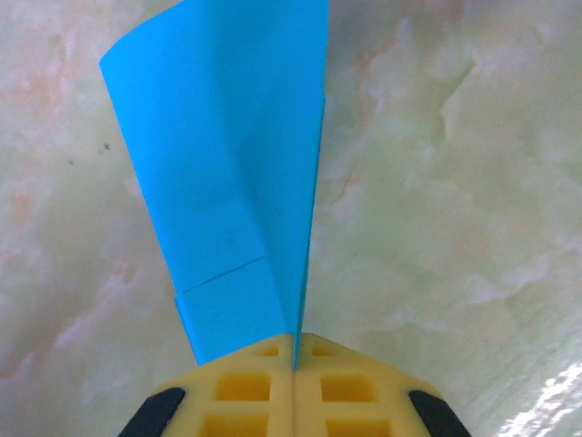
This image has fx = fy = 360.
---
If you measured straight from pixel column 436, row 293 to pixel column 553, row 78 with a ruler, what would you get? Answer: approx. 7 centimeters
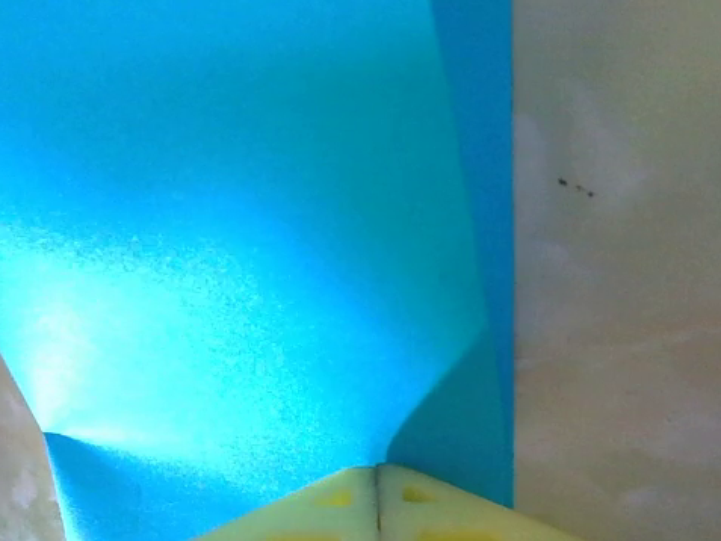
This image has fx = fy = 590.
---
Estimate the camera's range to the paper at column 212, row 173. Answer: approx. 9 centimeters
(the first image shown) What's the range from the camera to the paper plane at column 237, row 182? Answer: approx. 12 centimeters
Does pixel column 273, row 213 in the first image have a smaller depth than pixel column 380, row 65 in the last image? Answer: no
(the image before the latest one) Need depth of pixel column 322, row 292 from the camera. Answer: approx. 11 centimeters
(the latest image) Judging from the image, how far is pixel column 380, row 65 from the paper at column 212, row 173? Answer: approx. 3 centimeters
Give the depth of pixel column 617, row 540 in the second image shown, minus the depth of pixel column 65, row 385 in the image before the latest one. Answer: -5 centimeters
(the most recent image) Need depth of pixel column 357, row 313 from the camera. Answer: approx. 8 centimeters
